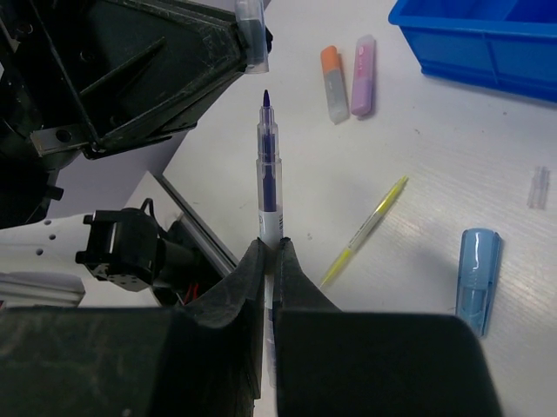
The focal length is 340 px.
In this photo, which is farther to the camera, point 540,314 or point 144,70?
point 540,314

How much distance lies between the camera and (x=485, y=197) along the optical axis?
0.937 feet

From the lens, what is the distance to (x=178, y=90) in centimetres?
13.3

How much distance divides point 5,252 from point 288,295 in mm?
400

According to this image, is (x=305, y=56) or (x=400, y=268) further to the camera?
(x=305, y=56)

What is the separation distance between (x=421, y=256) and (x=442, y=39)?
0.626 feet

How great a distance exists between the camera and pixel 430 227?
0.306m

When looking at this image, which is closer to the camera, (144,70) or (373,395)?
(373,395)

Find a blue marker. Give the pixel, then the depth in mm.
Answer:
[478,277], 257 mm

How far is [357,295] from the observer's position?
0.327 metres

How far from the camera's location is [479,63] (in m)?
0.299

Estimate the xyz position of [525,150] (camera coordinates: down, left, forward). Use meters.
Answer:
(-0.046, -0.198, 0.279)

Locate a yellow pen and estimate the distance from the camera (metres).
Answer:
(365, 229), 0.341 metres

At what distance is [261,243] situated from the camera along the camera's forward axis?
5.39 inches

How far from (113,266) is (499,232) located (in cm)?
37.5

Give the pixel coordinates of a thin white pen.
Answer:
(268, 187)

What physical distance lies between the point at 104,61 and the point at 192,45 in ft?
0.174

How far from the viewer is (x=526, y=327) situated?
239 mm

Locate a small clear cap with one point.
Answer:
(540, 187)

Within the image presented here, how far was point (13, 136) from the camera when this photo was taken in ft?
0.661

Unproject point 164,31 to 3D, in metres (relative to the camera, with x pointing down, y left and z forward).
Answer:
(-0.066, 0.046, 0.127)
